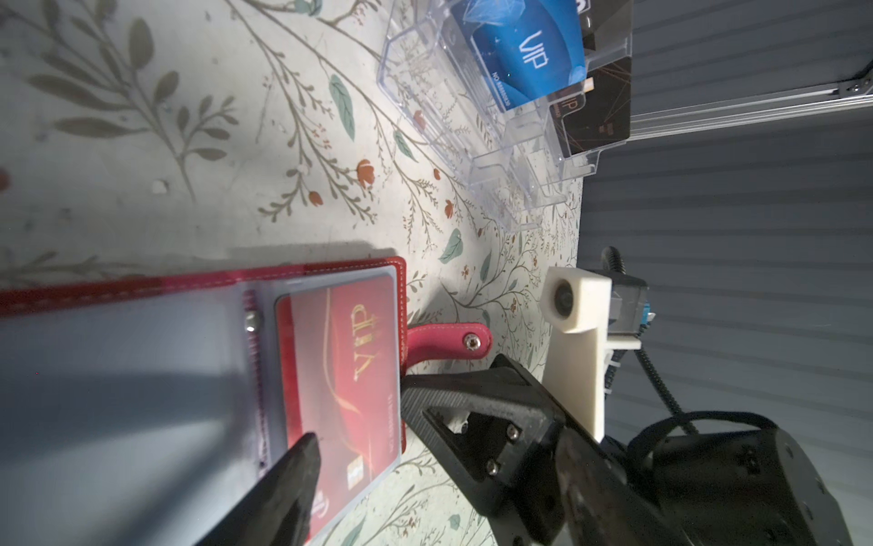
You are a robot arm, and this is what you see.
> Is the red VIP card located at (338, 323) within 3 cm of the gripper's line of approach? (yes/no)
No
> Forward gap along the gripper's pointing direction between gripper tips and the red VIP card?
3.2 cm
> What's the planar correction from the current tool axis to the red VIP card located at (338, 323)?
3.7 cm left; 2.1 cm up
